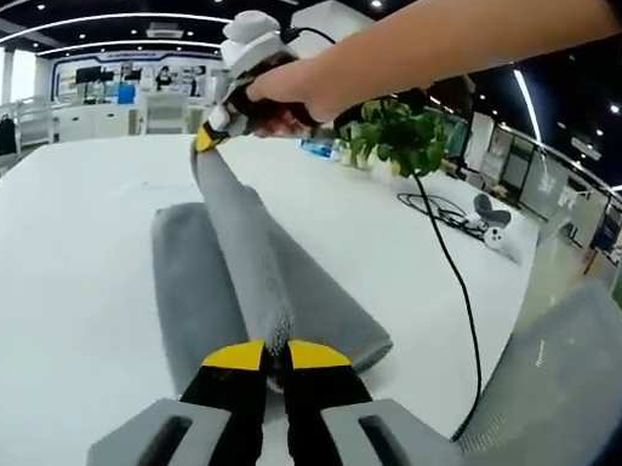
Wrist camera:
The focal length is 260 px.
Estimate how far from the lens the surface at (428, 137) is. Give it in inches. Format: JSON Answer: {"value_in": 27.7}
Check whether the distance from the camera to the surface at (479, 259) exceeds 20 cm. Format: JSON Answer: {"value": true}
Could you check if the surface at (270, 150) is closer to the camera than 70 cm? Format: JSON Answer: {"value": false}
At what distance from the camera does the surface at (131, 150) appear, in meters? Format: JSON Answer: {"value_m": 0.638}
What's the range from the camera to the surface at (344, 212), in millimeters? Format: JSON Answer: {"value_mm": 543}
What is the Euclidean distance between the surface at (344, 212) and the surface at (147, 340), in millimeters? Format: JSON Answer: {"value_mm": 445}
